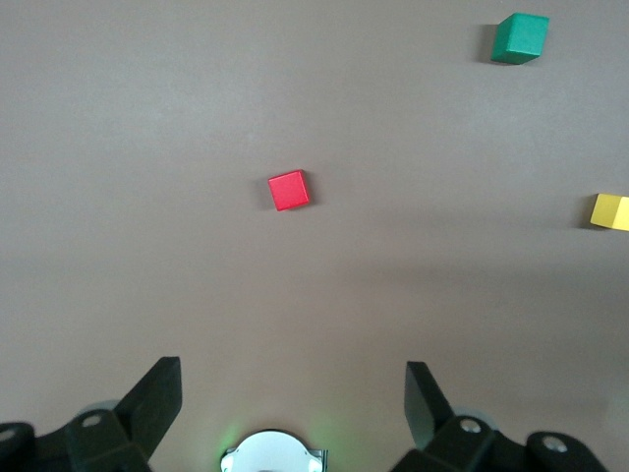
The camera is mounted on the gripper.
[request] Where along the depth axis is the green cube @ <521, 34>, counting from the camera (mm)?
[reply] Somewhere near 515 mm.
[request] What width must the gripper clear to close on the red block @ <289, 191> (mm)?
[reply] 51 mm, roughly.
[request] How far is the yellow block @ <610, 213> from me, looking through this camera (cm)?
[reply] It's roughly 58.5 cm from the lens.
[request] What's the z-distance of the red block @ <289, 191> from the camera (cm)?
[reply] Estimated at 55.8 cm.
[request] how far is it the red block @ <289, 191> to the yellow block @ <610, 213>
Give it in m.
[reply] Just about 0.498 m.
